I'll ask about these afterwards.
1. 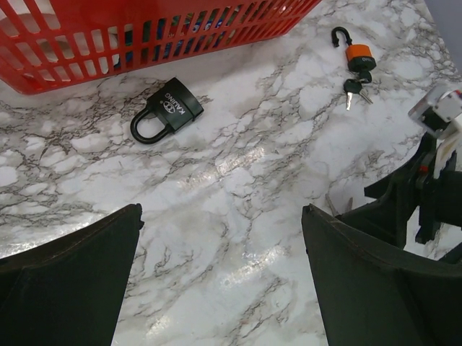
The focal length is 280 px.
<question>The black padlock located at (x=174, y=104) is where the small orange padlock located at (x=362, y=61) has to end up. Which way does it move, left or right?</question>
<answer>left</answer>
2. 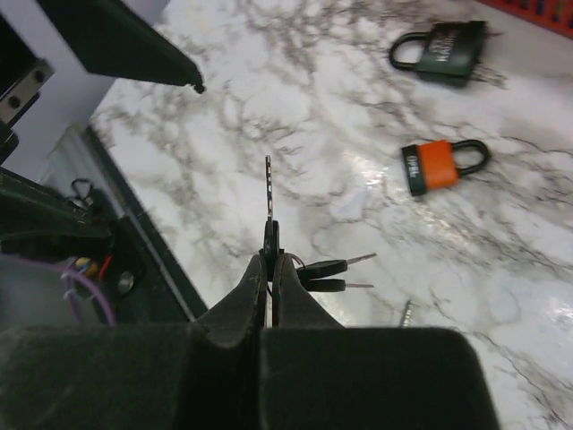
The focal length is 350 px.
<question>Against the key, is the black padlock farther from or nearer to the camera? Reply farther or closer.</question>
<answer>farther</answer>
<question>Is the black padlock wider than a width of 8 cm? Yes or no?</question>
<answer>no</answer>
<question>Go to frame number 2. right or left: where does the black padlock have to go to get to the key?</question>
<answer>left</answer>
